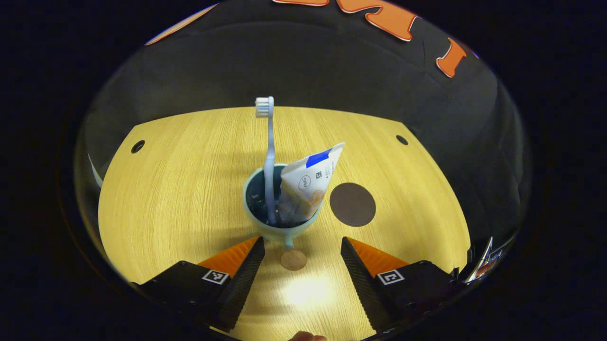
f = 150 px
| distance camera to point (420, 211) (mm) | 284 |
| distance camera to point (242, 66) (mm) | 274 |
| distance camera to point (303, 76) (mm) | 347 |
| distance camera to point (387, 130) (mm) | 498 |
| distance camera to point (358, 257) (mm) | 98 |
| distance camera to point (420, 177) (mm) | 371 |
